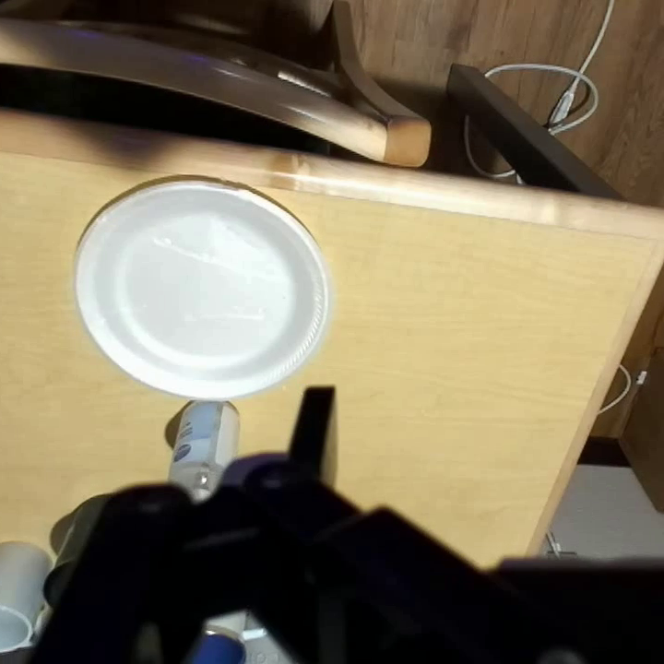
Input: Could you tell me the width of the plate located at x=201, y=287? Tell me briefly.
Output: Probably around 0.223m.
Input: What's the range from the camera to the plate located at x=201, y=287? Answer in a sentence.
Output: The plate located at x=201, y=287 sits about 0.609m away.
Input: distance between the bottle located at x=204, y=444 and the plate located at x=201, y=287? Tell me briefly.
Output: ~0.143m
